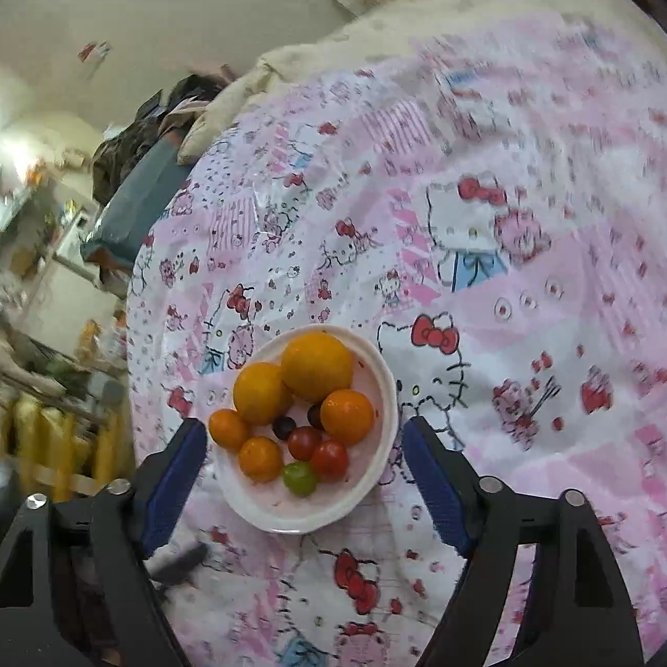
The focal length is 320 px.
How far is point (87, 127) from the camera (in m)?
2.16
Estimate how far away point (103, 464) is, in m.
1.26
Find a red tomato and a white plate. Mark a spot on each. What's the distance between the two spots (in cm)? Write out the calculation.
Red tomato: pixel (330, 460), depth ≈ 23.4 cm
White plate: pixel (269, 506), depth ≈ 25.9 cm
Gap in the image plane ≈ 7.7 cm
Depth gap = 25.9 - 23.4 = 2.5 cm
Straight-line distance = √(gap in the image plane² + depth gap²) = √(7.7² + 2.5²) = 8.1 cm
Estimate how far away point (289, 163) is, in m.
0.46
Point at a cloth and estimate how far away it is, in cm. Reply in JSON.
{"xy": [508, 203], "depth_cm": 22.9}
